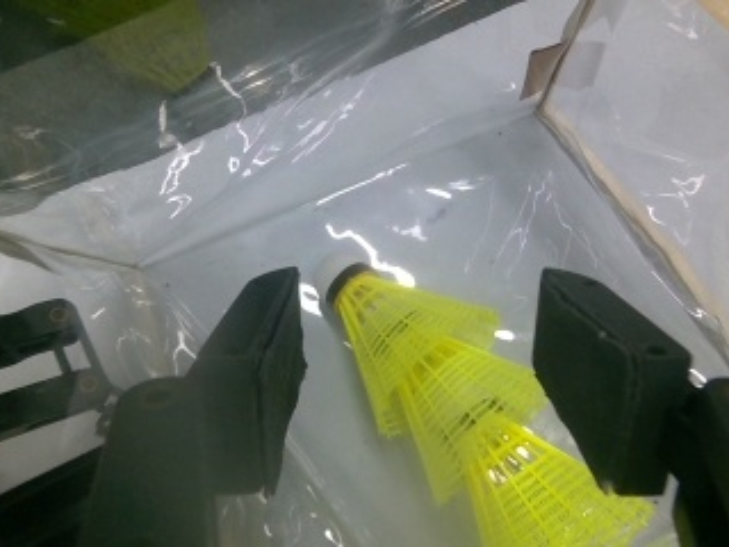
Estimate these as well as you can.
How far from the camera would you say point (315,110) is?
~286 millimeters

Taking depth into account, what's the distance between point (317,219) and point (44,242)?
~146 millimeters

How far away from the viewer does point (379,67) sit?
~296 millimeters

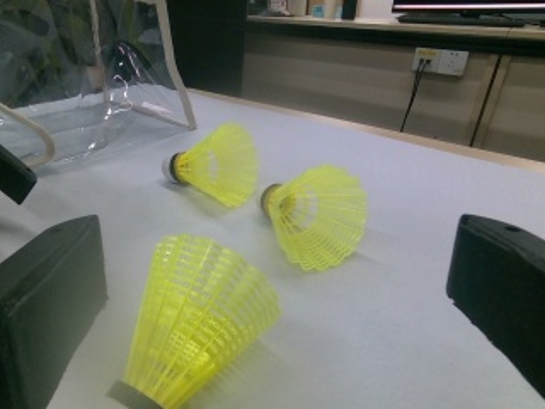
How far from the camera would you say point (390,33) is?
~1393 millimeters

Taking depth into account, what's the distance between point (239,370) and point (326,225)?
~121 millimeters

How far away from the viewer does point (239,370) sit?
~165 millimeters

